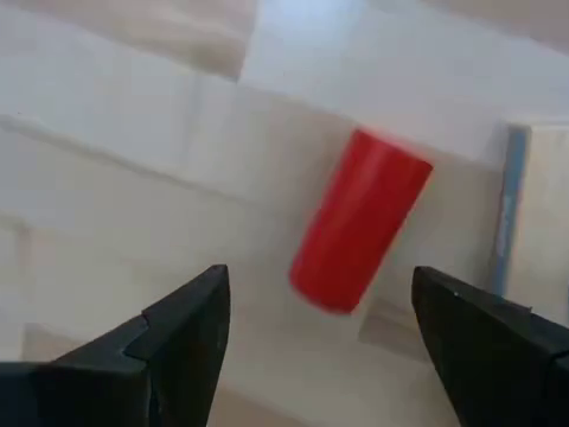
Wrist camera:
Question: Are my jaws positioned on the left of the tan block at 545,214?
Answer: yes

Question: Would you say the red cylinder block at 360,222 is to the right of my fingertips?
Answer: yes

